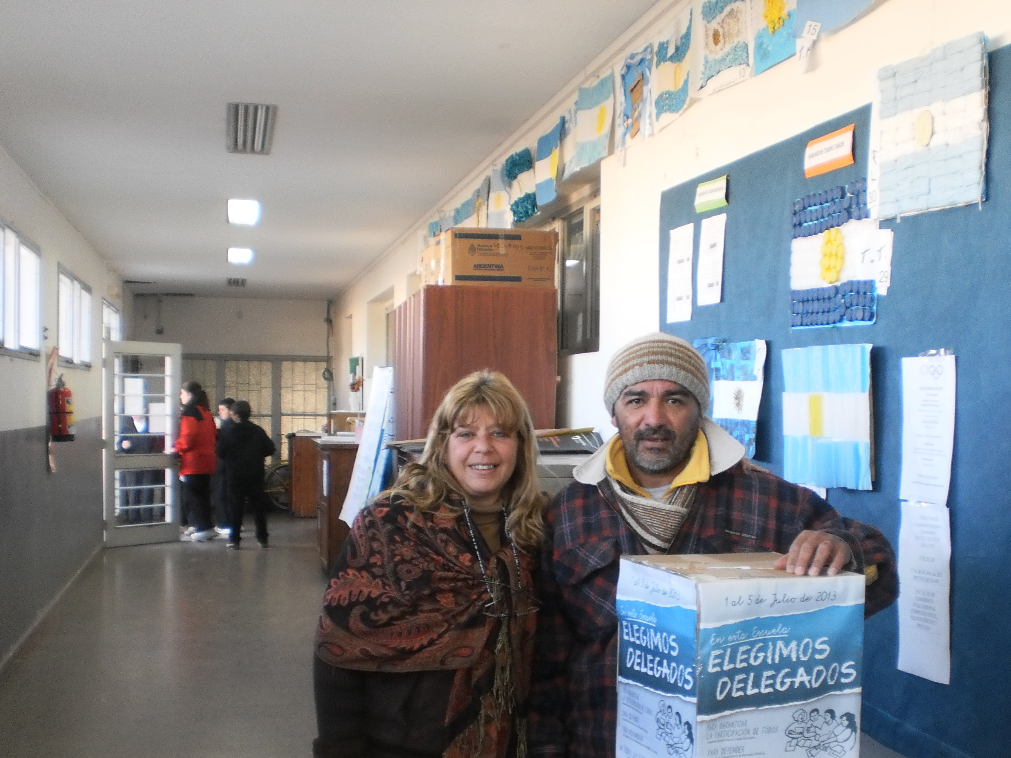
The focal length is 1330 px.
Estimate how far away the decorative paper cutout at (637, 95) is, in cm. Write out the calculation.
Endpoints: (648, 43), (617, 147)
Real size ≈ 38.5 cm
Apparent size = √((648 - 617)² + (147 - 43)²) = 109 px
Distance = focal length × real size / apparent size = 1330 × 38.5 / 109 = 469.8 cm
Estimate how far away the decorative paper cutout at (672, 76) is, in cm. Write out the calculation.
Endpoints: (692, 8), (656, 129)
Real size ≈ 40.3 cm
Apparent size = √((692 - 656)² + (129 - 8)²) = 126 px
Distance = focal length × real size / apparent size = 1330 × 40.3 / 126 = 425.4 cm
